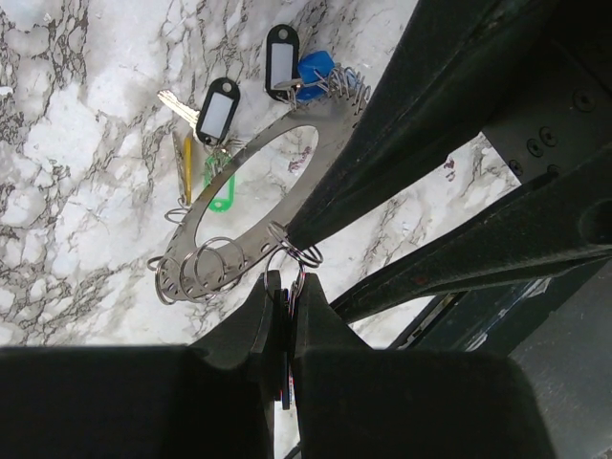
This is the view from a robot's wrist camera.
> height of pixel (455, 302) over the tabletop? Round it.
0 inches
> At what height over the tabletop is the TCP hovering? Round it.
6 inches
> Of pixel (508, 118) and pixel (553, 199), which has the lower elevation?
Pixel (508, 118)
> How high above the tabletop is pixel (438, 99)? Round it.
8 inches
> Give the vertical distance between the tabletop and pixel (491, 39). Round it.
8 inches
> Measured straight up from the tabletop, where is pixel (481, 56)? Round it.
8 inches
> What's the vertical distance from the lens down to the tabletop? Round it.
11 inches
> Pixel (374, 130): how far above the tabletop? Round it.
8 inches
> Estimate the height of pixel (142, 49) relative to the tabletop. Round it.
0 inches
